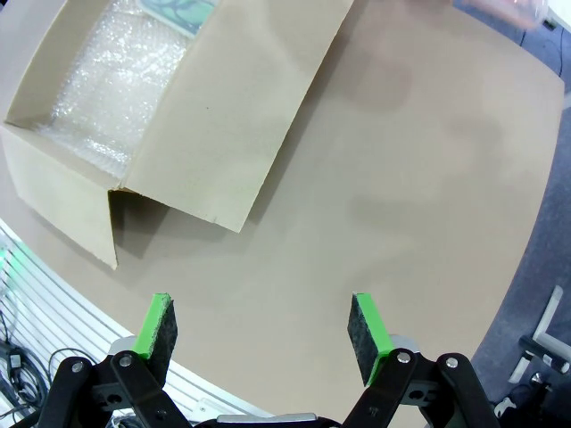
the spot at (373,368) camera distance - 0.10 meters
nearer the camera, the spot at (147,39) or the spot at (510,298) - The spot at (147,39)
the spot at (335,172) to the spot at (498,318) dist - 1.26 meters
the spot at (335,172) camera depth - 0.35 meters
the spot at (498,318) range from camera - 1.13 meters
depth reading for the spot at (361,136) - 0.35 meters
